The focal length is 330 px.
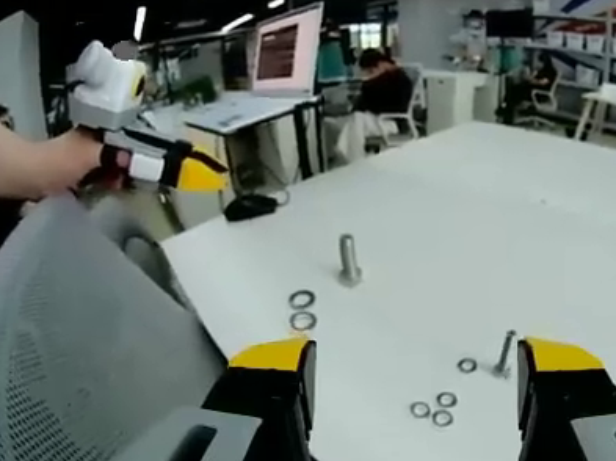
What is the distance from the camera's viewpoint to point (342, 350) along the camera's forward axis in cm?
34.2

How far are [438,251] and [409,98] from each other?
2.144m

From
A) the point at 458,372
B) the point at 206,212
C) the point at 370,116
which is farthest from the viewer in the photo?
the point at 370,116

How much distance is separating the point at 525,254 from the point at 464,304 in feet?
0.485

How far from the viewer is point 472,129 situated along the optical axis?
3.441 feet

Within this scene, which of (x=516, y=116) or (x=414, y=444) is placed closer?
(x=414, y=444)

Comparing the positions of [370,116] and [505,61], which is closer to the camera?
[370,116]

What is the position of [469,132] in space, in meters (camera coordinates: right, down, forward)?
(0.555, -0.343, 1.021)

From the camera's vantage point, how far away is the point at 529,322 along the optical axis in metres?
0.303

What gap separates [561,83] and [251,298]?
549.1cm

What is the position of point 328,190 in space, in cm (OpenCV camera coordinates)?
(4.4, -8.7, 72.5)

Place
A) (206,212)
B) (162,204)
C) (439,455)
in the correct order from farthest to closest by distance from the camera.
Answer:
(162,204) > (206,212) > (439,455)

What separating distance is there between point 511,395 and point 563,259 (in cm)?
25.5

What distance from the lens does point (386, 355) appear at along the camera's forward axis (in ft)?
1.059

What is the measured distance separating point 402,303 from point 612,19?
5.598 m

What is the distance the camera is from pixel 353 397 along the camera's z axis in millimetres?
286

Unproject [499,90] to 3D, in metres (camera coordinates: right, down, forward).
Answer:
(2.371, -1.803, 3.435)

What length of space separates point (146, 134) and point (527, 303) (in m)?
0.478

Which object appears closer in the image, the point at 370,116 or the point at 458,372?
the point at 458,372

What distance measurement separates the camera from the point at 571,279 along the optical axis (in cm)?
33.5

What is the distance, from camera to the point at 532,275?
0.365 metres

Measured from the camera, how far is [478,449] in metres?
0.205

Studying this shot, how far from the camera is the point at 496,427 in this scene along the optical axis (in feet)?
0.709
